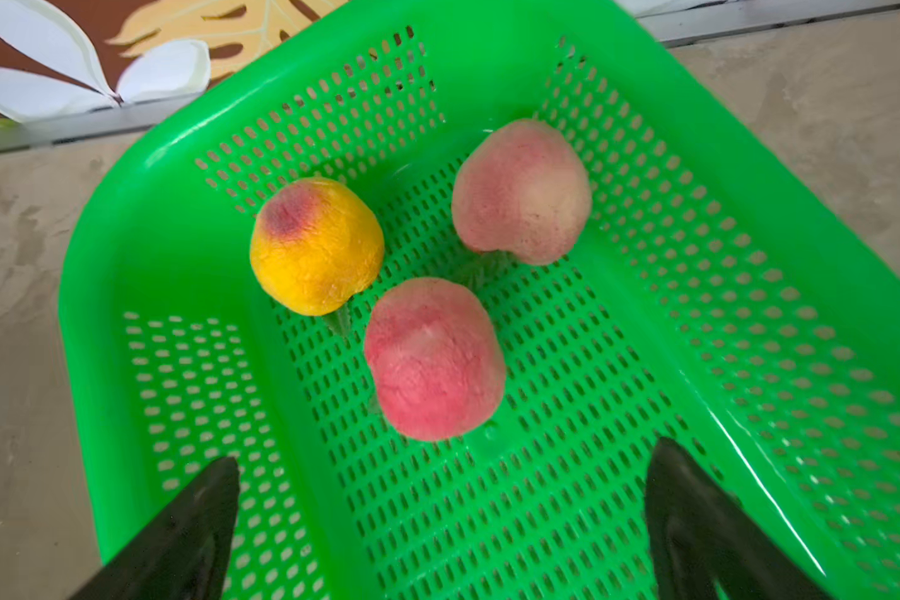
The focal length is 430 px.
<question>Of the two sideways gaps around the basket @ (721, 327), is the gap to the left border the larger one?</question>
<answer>yes</answer>
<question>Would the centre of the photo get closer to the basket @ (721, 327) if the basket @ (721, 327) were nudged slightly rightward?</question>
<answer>no</answer>
